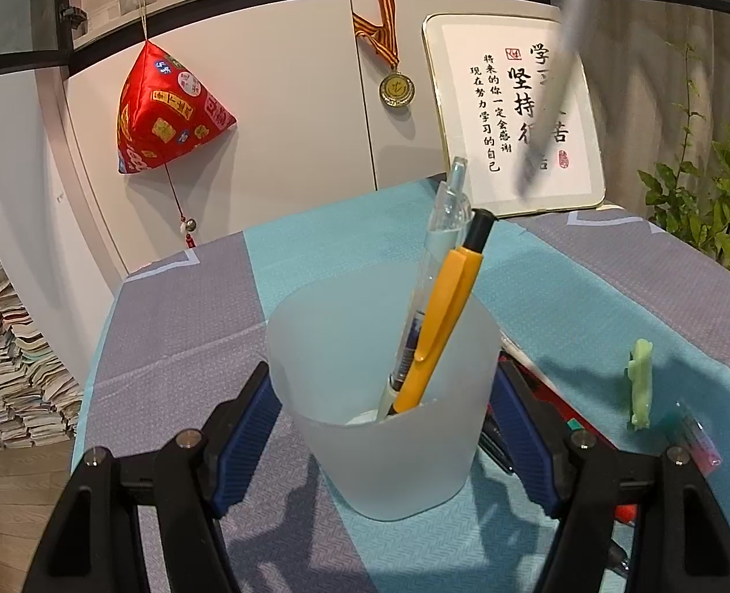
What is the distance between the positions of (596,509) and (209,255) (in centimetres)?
40.2

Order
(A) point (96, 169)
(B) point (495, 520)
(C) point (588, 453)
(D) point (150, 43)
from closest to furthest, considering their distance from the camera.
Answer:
(C) point (588, 453), (B) point (495, 520), (D) point (150, 43), (A) point (96, 169)

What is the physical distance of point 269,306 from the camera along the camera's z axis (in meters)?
0.281

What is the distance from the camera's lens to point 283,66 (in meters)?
0.477

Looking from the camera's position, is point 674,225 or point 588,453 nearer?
point 588,453

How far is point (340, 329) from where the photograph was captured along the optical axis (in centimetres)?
13.9

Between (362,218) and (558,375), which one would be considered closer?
(558,375)

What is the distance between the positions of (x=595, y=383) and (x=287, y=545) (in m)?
0.189

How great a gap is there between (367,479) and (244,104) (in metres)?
0.570

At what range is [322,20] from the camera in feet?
1.474

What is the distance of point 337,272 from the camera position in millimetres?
306

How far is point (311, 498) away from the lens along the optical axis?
154 mm

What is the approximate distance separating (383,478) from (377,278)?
72 millimetres

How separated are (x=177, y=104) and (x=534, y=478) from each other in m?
0.506

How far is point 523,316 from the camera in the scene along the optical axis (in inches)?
9.03

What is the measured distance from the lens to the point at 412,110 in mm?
587

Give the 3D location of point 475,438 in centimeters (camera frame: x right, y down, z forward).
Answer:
(3.9, 5.1, 11.6)

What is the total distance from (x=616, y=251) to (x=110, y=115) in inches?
28.42

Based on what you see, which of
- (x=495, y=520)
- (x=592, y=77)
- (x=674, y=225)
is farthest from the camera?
(x=592, y=77)

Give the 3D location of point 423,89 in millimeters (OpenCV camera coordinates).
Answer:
(103, -382, 568)

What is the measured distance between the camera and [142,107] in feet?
1.056

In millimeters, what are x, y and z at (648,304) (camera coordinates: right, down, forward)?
(218, 10, 210)

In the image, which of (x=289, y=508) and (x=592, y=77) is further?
(x=592, y=77)
